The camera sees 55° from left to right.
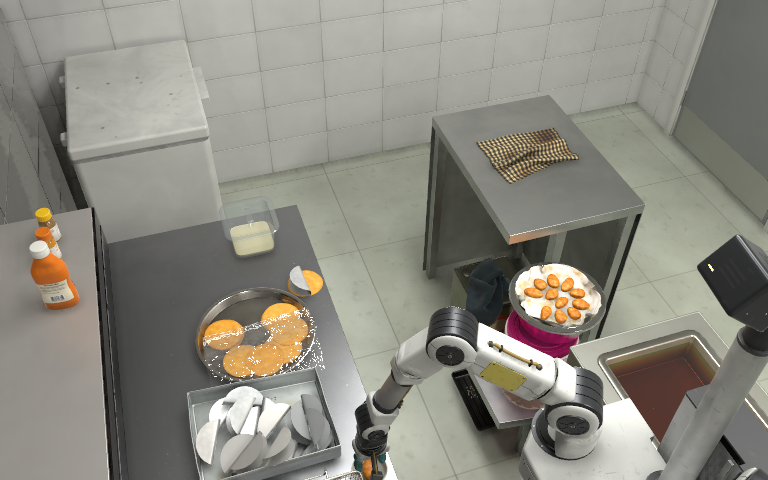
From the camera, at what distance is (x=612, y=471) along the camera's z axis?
139.6cm

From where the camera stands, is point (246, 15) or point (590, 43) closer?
point (246, 15)

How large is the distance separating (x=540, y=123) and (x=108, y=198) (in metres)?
1.66

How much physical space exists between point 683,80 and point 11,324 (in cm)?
343.4

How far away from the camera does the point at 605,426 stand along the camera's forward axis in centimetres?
146.5

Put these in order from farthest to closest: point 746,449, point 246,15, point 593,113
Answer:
1. point 593,113
2. point 246,15
3. point 746,449

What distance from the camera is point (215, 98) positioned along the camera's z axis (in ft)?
11.38

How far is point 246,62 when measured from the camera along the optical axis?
3394 millimetres

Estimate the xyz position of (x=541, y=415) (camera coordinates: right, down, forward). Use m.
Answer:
(0.318, 0.354, 1.482)

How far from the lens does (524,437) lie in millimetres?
2642

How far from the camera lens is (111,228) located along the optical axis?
2901 mm

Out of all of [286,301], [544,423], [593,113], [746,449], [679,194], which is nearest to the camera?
[746,449]

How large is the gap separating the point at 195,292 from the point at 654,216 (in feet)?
8.02

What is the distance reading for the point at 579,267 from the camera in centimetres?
293.5

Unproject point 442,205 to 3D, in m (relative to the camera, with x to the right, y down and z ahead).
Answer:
(0.247, -0.145, 3.098)

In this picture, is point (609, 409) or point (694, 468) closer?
point (694, 468)

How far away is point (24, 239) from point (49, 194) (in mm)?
1062

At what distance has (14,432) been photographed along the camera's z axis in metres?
1.62

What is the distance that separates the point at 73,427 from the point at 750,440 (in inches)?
53.84

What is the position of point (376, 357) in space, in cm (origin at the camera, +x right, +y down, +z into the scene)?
(-3.1, 48.3, 302.0)

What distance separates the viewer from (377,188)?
3.79 m

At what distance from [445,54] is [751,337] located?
9.532ft

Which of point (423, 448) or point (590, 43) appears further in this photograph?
point (590, 43)
